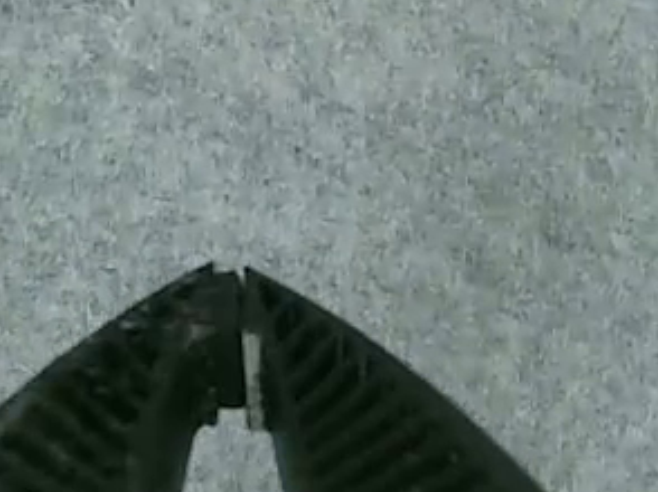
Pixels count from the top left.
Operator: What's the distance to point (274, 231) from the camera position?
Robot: Looks like 0.300 metres.
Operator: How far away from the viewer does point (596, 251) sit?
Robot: I'd say 0.346 metres.
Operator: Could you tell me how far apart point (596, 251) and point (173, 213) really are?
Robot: Around 0.146 metres, point to point.
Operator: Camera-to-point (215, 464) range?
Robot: Point (215, 464) sits about 0.288 metres away.
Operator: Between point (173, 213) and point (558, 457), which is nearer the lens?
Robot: The closer one is point (173, 213).
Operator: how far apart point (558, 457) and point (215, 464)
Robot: approx 0.115 metres
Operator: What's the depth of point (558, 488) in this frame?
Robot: The camera is 0.334 metres from point (558, 488).
